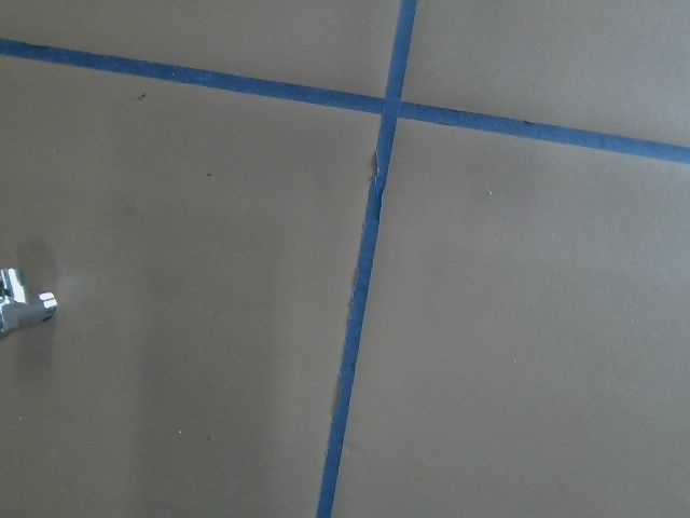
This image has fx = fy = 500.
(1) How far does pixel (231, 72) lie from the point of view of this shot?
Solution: 0.320 m
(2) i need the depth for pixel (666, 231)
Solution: 0.327 m
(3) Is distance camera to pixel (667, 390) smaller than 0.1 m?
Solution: no
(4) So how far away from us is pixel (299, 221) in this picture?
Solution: 0.328 m
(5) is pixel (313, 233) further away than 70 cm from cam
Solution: no
